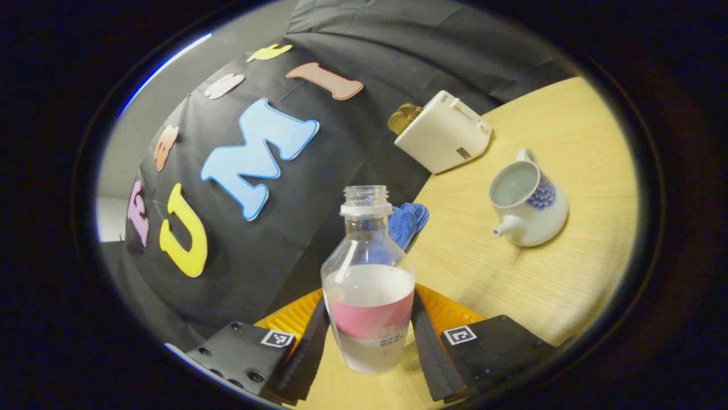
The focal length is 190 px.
Q1. distance camera the spot at pixel (281, 278)
(in millimeters) Tell me briefly.
A1. 475 mm or so.

Q2. Please tell me whether the spot at pixel (459, 175) or the spot at pixel (244, 210) is farther from the camera. Tell me briefly.
A2. Probably the spot at pixel (244, 210).

Q3. Please compute the straight-line distance between the spot at pixel (345, 283) and the spot at pixel (251, 142). (in millimeters) Answer in a sentence.
A3. My estimate is 560 mm.

Q4. delta depth the spot at pixel (251, 142) vs the spot at pixel (345, 283)? (in millimeters) Answer in a sentence.
A4. The spot at pixel (251, 142) is farther by 351 mm.

Q5. How far is the spot at pixel (249, 187) from where the picture was taken? (in millimeters) Tell me briefly.
A5. Around 448 mm.

